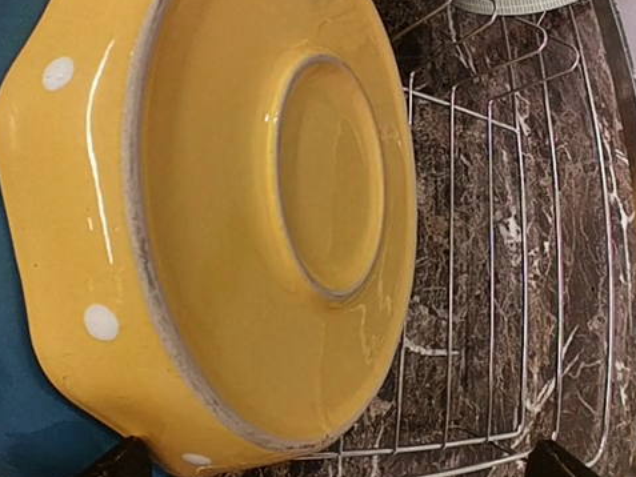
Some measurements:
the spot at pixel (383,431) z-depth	9.1 in.
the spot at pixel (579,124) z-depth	13.9 in.
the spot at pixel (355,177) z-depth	6.2 in.
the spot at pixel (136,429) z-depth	3.5 in.
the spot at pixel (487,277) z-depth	10.9 in.
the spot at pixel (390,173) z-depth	7.4 in.
